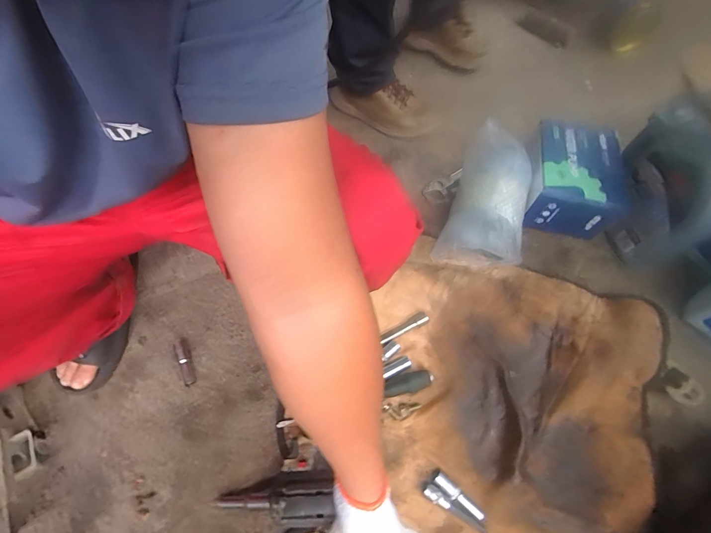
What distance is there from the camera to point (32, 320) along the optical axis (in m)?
0.395

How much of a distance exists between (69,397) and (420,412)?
592mm

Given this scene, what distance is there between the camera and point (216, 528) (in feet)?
1.543

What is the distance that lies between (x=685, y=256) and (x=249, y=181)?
2.714 ft

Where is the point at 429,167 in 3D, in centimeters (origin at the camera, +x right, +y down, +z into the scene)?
(18.9, -25.3, 82.8)

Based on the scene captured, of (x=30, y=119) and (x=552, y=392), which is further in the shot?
(x=552, y=392)

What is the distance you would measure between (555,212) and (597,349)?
0.876ft

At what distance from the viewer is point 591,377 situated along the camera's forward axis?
515mm

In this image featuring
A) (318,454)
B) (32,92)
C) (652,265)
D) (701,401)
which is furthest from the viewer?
(652,265)

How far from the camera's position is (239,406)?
55.2cm

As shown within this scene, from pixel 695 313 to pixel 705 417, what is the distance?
16.7 centimetres

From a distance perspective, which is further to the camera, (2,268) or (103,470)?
(103,470)

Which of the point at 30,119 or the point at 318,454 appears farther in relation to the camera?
the point at 318,454

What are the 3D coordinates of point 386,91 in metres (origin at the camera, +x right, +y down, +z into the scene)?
(0.071, -0.408, 0.759)

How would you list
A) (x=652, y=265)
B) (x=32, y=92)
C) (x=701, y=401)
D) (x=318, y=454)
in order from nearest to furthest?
(x=32, y=92)
(x=318, y=454)
(x=701, y=401)
(x=652, y=265)

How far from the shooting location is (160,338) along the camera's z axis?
60.8cm

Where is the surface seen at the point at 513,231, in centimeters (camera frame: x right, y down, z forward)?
(28.2, -6.3, 58.0)

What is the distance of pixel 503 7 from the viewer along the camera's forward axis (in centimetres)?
115.5

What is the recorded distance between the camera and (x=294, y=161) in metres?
0.191

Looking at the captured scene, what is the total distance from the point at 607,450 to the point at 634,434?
0.052m

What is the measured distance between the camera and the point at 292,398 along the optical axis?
10.09 inches

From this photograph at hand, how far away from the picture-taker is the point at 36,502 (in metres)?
0.485

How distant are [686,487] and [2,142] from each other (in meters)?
0.831
